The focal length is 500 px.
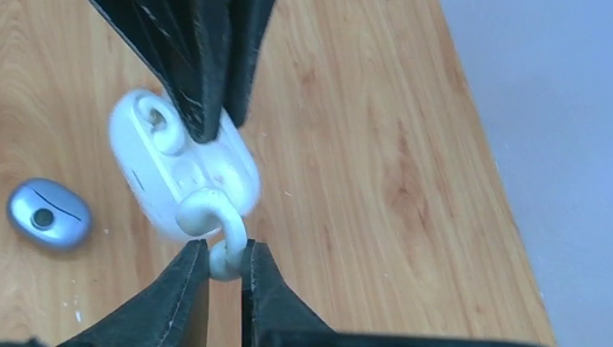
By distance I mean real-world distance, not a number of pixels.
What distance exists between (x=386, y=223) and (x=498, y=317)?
15.6 cm

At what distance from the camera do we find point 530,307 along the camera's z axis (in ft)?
1.893

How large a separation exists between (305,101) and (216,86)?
1.193 ft

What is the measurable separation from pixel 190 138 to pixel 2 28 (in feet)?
1.055

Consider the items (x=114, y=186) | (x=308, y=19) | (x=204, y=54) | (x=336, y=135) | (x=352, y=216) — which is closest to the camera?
(x=204, y=54)

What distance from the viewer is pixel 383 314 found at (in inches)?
19.00

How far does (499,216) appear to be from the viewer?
24.13 inches

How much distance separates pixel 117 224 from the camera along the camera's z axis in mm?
394

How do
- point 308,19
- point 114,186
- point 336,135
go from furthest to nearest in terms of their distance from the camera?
point 308,19 > point 336,135 > point 114,186

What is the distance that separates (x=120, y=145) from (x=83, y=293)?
0.213 m

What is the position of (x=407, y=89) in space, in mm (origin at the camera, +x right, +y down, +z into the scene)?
(118, -100, 628)

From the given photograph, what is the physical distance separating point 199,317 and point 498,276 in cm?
51.3

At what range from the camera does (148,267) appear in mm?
392

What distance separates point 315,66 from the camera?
573 millimetres

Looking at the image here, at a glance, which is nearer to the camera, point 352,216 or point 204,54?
point 204,54

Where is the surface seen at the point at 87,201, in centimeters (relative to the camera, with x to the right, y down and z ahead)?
(-17.8, 2.2, 39.0)

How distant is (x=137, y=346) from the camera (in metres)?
0.071

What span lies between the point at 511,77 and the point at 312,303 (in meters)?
0.374

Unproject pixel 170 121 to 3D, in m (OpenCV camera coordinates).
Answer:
(-0.055, -0.021, 0.197)

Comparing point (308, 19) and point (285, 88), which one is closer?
point (285, 88)

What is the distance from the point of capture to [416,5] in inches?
27.85

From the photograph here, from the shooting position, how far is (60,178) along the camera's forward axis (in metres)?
0.386

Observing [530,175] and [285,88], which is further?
[530,175]
